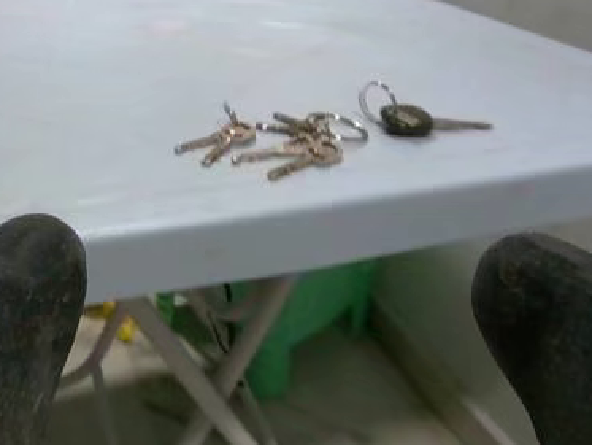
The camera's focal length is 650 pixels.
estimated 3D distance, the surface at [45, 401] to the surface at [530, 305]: 66 millimeters.
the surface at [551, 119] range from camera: 474 millimeters.
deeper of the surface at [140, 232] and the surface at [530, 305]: The surface at [140, 232].
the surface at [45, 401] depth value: 83 millimeters.
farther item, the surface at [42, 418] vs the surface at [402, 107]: The surface at [402, 107].
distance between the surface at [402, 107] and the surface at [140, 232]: 216 millimeters.
